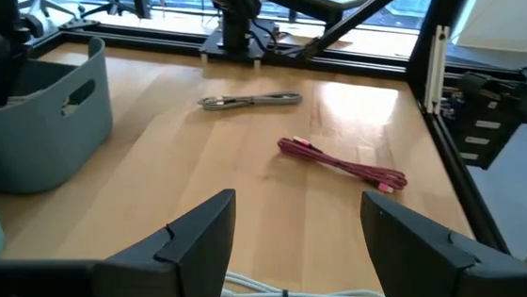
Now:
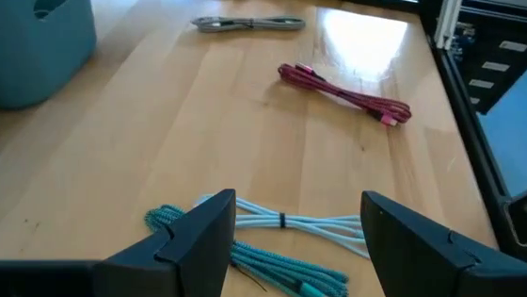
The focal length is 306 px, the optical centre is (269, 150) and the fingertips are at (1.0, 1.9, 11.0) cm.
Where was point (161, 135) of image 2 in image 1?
[168, 212]
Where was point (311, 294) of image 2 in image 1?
out of view
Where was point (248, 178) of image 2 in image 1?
[251, 253]
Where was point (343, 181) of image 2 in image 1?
[345, 253]
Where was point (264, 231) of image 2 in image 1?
out of view
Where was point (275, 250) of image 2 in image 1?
out of view
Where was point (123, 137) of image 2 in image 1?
[133, 215]
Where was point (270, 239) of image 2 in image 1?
out of view
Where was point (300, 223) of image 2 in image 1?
out of view
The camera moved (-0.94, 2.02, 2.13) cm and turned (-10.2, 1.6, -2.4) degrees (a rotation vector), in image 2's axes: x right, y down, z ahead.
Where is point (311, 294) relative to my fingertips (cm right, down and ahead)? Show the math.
Match in image 1: out of view, so can't triangulate
Depth ≈ 22.8 cm
Right of the camera = (x - centre x) * depth / focal length = (311 - 269) * 22.8 / 306 = 3.1 cm
Down from the camera = (y - centre y) * depth / focal length = (294 - 150) * 22.8 / 306 = 10.7 cm
Offset = (right, down, depth) - fingertips = (3.1, 10.7, 22.8) - (1.0, 1.9, 11.0) = (2.1, 8.8, 11.8) cm
Would the fingertips close on that exact spot? no
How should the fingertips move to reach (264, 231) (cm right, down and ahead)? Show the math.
Match in image 1: out of view, so can't triangulate
Depth ≈ 26.5 cm
Right of the camera = (x - centre x) * depth / focal length = (264 - 269) * 26.5 / 306 = -0.4 cm
Down from the camera = (y - centre y) * depth / focal length = (231 - 150) * 26.5 / 306 = 7.0 cm
Offset = (right, down, depth) - fingertips = (-0.4, 7.0, 26.5) - (1.0, 1.9, 11.0) = (-1.4, 5.1, 15.5) cm
Would the fingertips close on that exact spot? no
